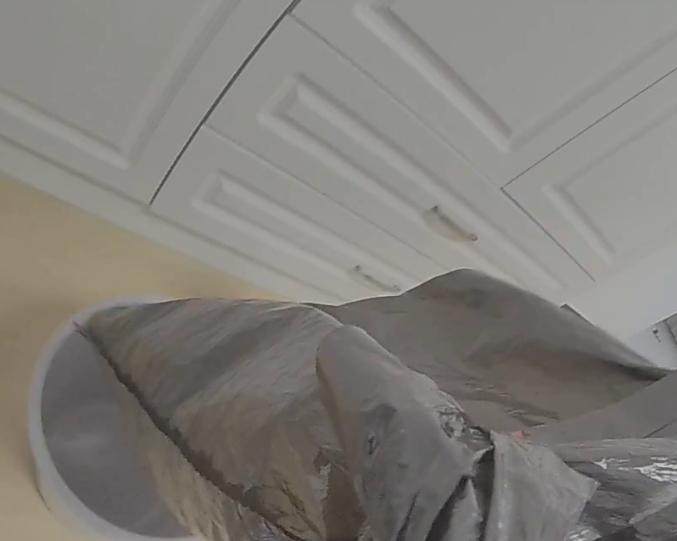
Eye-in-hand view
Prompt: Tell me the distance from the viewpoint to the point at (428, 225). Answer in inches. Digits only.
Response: 28.0

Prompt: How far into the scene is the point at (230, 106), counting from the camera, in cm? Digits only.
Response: 54.1

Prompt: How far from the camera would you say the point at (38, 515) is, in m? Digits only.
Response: 0.419

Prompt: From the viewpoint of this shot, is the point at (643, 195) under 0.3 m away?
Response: No

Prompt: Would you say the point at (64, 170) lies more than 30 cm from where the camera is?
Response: Yes

